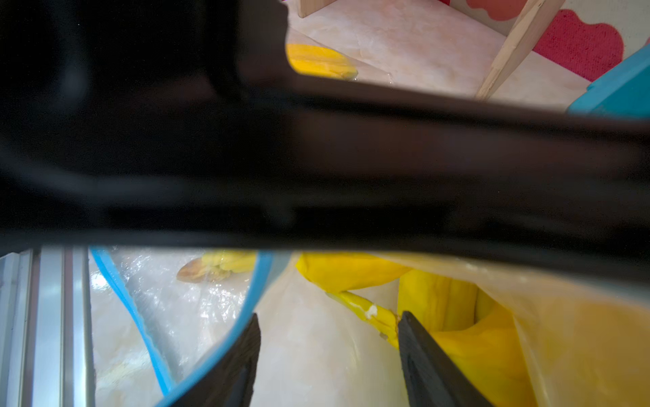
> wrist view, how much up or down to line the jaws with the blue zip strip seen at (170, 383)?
11.9 cm down relative to the gripper axis.
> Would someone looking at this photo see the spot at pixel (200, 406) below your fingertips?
Yes.
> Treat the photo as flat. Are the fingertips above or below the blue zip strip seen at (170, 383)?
In the photo, the fingertips are above the blue zip strip seen at (170, 383).
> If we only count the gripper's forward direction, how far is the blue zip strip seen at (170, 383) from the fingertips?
The blue zip strip seen at (170, 383) is 3.7 cm ahead.
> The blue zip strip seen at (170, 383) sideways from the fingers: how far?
About 12.6 cm to the left, I think.
